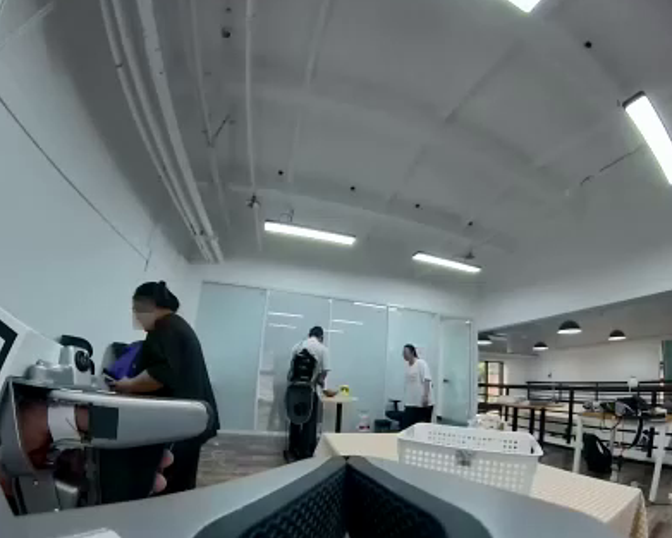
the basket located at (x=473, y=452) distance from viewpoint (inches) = 16.9
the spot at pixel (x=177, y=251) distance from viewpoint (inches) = 139.0
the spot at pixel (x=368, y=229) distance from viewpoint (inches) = 180.3
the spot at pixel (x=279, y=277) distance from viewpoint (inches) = 171.8
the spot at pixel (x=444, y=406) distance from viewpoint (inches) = 169.7
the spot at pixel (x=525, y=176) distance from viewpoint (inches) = 120.1
